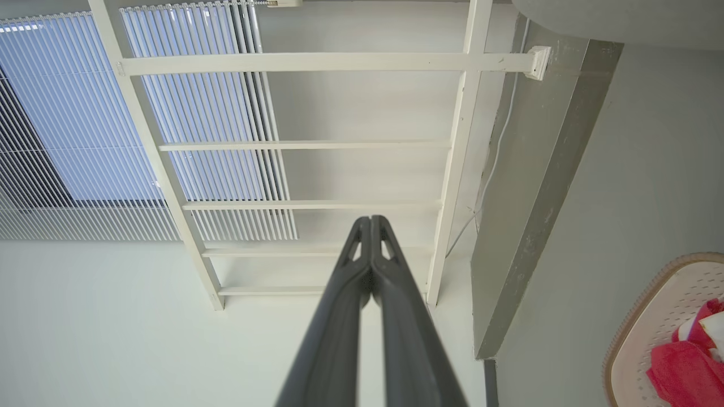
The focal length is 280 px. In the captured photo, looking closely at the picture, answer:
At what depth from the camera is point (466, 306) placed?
1.072m

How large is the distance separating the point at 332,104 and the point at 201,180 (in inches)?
20.15

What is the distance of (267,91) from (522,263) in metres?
0.868

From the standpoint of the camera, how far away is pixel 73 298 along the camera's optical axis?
3.596ft

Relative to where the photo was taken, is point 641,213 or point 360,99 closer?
point 641,213

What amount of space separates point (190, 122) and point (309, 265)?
2.094 feet

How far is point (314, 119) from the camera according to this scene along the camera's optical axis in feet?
3.150

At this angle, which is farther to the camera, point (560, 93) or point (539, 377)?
point (539, 377)

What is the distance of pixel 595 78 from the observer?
521mm

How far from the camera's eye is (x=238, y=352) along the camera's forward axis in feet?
3.368

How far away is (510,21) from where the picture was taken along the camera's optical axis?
78.6 centimetres

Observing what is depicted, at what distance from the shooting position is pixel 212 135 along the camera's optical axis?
0.843m

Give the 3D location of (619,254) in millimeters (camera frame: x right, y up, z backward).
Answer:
(490, -100, -516)

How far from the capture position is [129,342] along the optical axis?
1.039m

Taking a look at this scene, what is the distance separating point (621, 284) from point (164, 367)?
141.6 cm

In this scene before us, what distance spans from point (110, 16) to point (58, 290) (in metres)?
1.199

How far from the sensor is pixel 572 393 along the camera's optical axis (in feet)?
2.060

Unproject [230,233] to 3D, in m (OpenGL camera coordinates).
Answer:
(-0.495, -0.115, -1.023)

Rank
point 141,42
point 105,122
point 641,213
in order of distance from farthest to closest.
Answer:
point 105,122, point 141,42, point 641,213

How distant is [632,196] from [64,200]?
73.32 inches

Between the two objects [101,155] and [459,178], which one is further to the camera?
[101,155]

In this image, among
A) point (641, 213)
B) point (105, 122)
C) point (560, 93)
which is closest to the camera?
point (641, 213)

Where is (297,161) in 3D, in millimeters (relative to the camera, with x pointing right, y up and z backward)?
(-246, 155, -1038)
